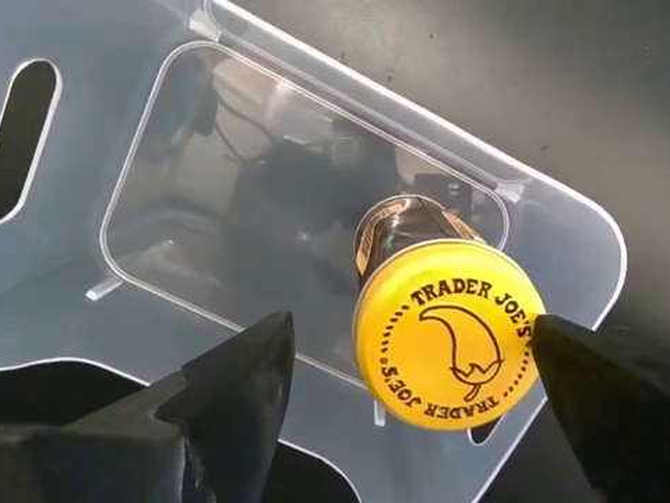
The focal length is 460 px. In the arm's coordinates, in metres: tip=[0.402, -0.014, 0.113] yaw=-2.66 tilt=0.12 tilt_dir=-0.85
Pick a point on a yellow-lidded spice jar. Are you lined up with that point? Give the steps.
Yellow-lidded spice jar: pixel (450, 348)
Spot straight below the gripper: (422, 331)
Offset right in the image ≈ 0.007 m
Offset up in the image ≈ -0.004 m
Image right, in the arm's axes = (cos(yaw), sin(yaw)) = (cos(-2.66), sin(-2.66)) = (-0.886, -0.463)
Image up, in the arm's axes = (-sin(yaw), cos(yaw)) = (0.463, -0.886)
Move = offset right × image right + offset up × image up = 0.007 × (-0.886, -0.463) + (-0.004) × (0.463, -0.886) = (-0.008, 0.000) m
New position = tip + move = (0.402, -0.014) + (-0.008, 0.000) = (0.394, -0.014) m
Length of the move = √((-0.008)² + 0.000²) = 0.008 m
Lined up (within 0.02 m)? 0.008 < 0.02, so yes
